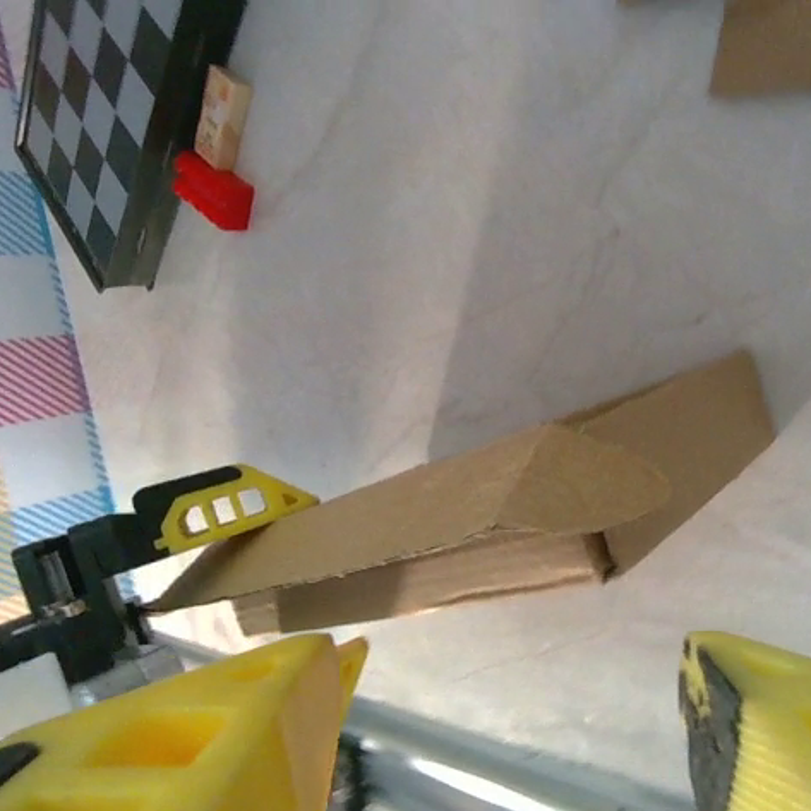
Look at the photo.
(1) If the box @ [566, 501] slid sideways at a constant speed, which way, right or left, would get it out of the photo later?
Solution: left
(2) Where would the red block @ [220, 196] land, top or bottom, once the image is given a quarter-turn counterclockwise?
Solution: bottom
